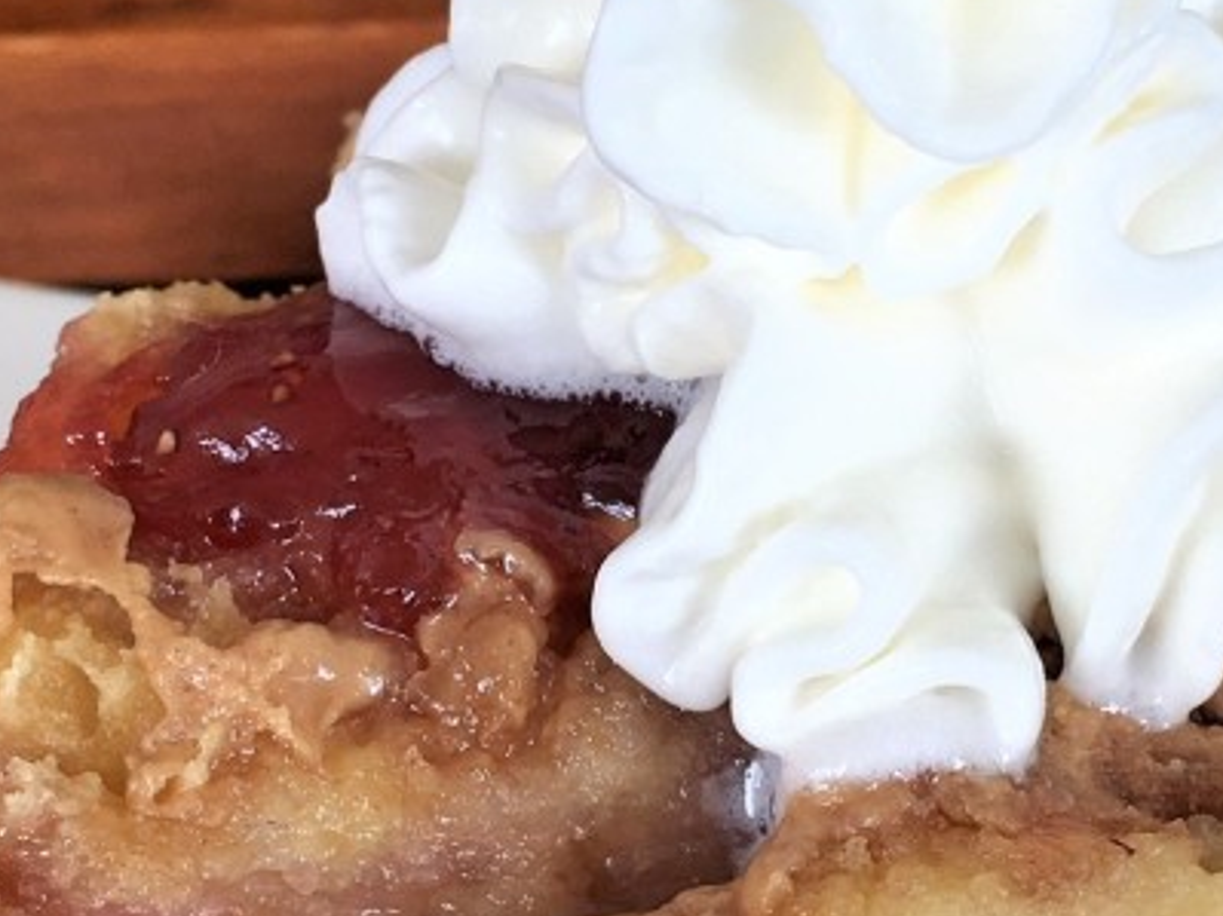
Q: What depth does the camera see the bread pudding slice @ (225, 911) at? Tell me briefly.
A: From where the picture was taken, the bread pudding slice @ (225, 911) is about 27.0 cm away.
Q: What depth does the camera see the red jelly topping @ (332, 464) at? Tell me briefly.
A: From where the picture was taken, the red jelly topping @ (332, 464) is about 27.9 cm away.
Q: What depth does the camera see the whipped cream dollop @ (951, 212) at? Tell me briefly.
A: From where the picture was taken, the whipped cream dollop @ (951, 212) is about 26.9 cm away.
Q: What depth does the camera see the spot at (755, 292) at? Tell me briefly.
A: From where the picture was taken, the spot at (755, 292) is about 27.1 cm away.
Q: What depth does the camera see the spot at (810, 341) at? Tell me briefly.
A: From where the picture was taken, the spot at (810, 341) is about 27.1 cm away.
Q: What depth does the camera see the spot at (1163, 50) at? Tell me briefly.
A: From where the picture was taken, the spot at (1163, 50) is about 27.0 cm away.
